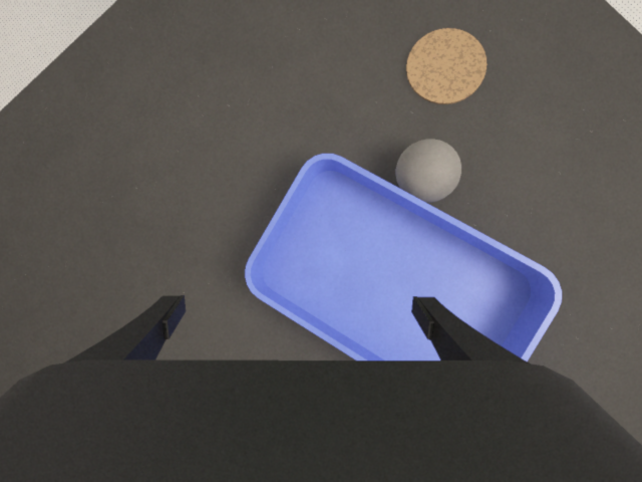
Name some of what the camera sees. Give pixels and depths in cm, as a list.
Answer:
- bin (385,256): 45.3 cm
- ball (428,170): 39.0 cm
- coaster (446,66): 45.7 cm

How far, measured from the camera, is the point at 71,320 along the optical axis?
49.1cm

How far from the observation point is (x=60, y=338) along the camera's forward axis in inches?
19.34

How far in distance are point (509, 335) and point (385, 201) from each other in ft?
0.669

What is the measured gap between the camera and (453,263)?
0.445 metres

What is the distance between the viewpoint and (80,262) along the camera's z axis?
49.4cm

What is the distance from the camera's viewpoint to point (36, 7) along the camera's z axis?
130.0cm

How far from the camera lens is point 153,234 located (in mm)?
486

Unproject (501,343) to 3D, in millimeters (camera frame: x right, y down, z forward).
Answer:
(202, 116, 436)

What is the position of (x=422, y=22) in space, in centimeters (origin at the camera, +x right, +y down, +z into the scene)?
(12.3, -26.6, 46.7)

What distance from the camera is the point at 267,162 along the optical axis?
477mm

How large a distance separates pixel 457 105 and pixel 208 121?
1.021ft

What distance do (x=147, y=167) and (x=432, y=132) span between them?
0.366m

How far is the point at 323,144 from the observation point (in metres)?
0.471

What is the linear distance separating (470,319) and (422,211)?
0.138 metres
